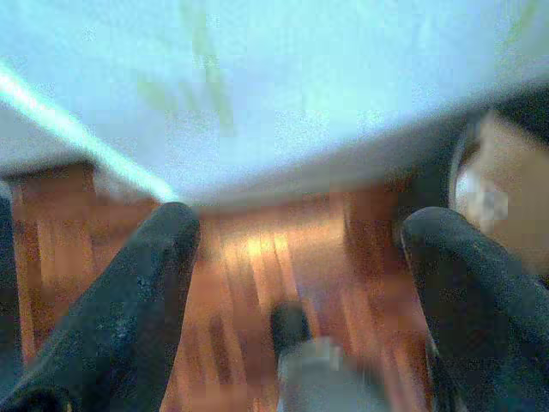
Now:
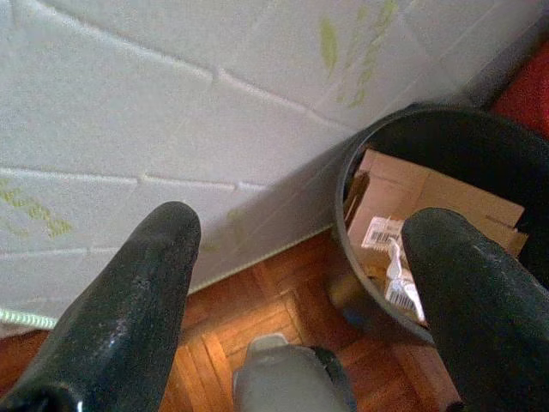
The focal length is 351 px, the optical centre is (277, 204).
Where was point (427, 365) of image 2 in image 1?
hidden
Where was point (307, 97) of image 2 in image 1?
[474, 71]
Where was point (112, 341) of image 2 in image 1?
on the gripper
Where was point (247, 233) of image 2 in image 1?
[345, 164]
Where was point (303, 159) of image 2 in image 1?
[432, 116]
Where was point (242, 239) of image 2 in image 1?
[338, 168]
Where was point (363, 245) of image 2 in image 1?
hidden
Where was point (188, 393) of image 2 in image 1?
[258, 280]
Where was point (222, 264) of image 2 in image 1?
[310, 183]
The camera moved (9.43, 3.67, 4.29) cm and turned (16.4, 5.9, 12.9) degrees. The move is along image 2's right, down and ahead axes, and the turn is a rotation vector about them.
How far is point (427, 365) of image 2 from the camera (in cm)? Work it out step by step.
Same point in image 1: hidden, so can't triangulate
Depth ≈ 57.4 cm
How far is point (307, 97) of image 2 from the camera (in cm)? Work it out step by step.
Same point in image 1: (474, 71)
Lens distortion: small
Without the rotation = (474, 71) rotated by (-16.4, -5.9, -12.9) degrees = (397, 149)
Parallax in x = 397 − 307 = 90 px
Pixels from centre = 397 − 277 = 120 px
Depth = (focal length × move right − pixels from centre × move ahead) / parallax = (351 × 9.43 − 120 × 4.29) / 90 = (3309.93 − 514.8) / 90 = 2795.13 / 90 = 31.1 cm
